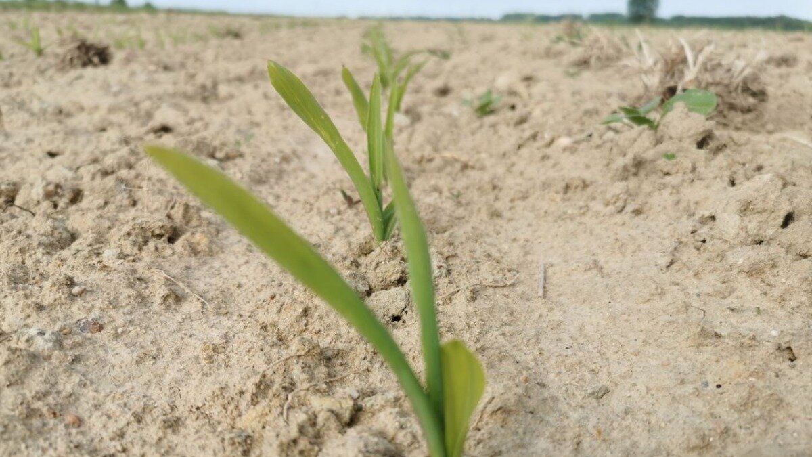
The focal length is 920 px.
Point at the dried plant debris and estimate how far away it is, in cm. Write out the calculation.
Position in the image: (704, 75)
Edge pixels: (634, 59), (766, 91)
Apparent span = √((766 − 634)² + (91 − 59)²) = 136 px
Physical span ≈ 13.5 cm
Depth = focal length × physical span ÷ apparent span = 920 × 13.5 ÷ 136 = 91.3 cm
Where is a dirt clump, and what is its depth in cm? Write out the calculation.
Position in the image: (82, 53)
Edge pixels: (59, 52), (112, 55)
Apparent span = √((112 − 59)² + (55 − 52)²) = 53 px
Physical span ≈ 7.1 cm
Depth = focal length × physical span ÷ apparent span = 920 × 7.1 ÷ 53 = 123.2 cm
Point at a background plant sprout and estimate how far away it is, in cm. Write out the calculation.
Position in the image: (642, 112)
Edge pixels: (601, 122), (715, 97)
Apparent span = √((715 − 601)² + (122 − 97)²) = 117 px
Physical span ≈ 10.6 cm
Depth = focal length × physical span ÷ apparent span = 920 × 10.6 ÷ 117 = 83.4 cm
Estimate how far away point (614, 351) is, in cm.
61.0
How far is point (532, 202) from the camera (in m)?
0.81
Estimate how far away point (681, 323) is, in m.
0.62
